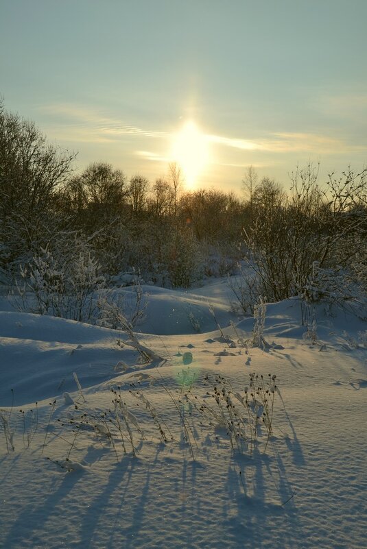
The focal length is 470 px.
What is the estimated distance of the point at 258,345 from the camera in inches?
192

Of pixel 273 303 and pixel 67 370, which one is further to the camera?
pixel 273 303

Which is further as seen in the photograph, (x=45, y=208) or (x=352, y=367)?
(x=45, y=208)

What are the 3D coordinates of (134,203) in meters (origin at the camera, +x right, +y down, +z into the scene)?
(-3.62, -5.30, 35.12)

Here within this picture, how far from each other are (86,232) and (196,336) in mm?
13893

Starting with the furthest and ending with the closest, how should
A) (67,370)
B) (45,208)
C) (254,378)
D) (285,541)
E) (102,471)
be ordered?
(45,208) → (67,370) → (254,378) → (102,471) → (285,541)

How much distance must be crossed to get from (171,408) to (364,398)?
122 centimetres

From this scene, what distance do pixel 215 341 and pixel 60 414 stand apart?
308 centimetres

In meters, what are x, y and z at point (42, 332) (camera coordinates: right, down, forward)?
(-1.65, 0.68, 5.54)

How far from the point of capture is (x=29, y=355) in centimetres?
439

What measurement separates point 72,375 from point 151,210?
28.4 meters

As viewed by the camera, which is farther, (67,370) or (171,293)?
(171,293)

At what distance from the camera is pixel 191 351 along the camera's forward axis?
15.5 feet

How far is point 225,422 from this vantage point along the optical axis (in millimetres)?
2396

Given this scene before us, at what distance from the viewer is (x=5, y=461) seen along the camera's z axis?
2.04 m

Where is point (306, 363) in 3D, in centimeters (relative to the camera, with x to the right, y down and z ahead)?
(103, 74, 395)

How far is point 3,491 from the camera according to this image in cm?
176

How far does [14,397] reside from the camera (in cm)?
356

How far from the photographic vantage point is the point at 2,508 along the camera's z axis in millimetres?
1651

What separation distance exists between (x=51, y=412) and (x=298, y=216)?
5674 millimetres

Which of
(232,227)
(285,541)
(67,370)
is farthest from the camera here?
(232,227)

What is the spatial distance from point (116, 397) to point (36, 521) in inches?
54.6

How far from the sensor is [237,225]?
32875mm
